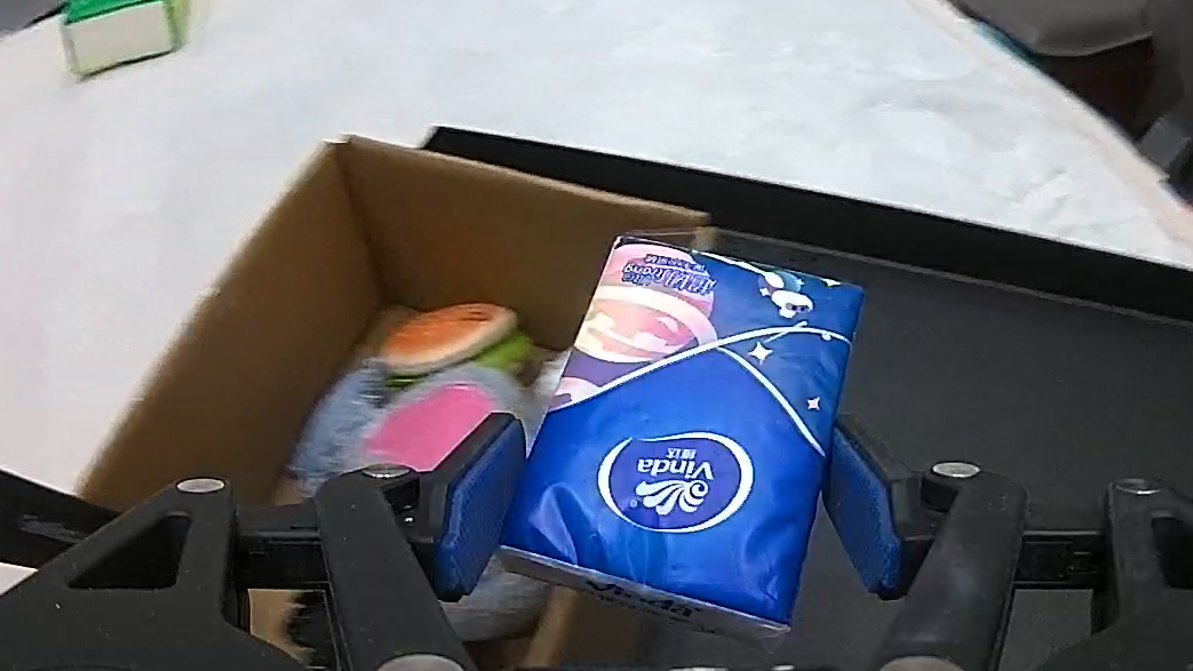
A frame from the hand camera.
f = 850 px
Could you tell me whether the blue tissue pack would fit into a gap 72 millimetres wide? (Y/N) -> Y
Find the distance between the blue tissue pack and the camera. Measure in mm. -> 132
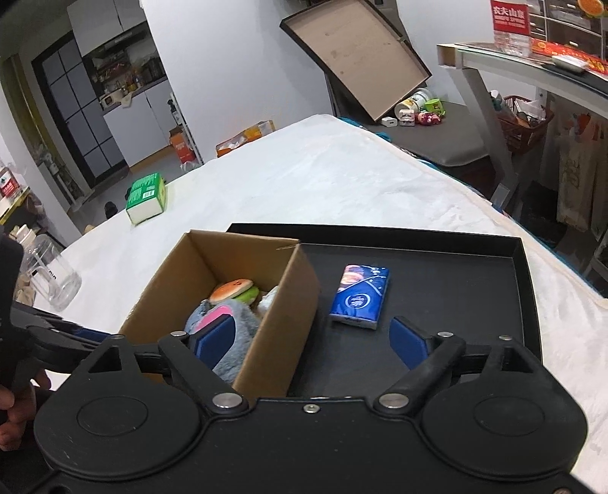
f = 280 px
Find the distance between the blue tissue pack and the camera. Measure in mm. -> 272
